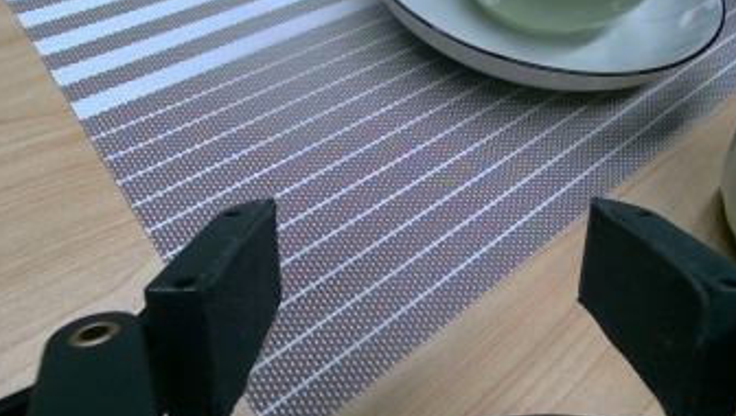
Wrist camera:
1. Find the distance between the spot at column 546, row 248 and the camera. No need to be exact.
Around 18 centimetres.
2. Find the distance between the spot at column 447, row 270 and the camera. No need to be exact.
Around 17 centimetres.
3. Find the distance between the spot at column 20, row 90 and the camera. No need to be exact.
Around 20 centimetres.
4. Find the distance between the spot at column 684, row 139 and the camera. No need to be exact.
Around 21 centimetres.
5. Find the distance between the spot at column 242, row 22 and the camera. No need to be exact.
Around 23 centimetres.
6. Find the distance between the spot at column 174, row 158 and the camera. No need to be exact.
Around 19 centimetres.
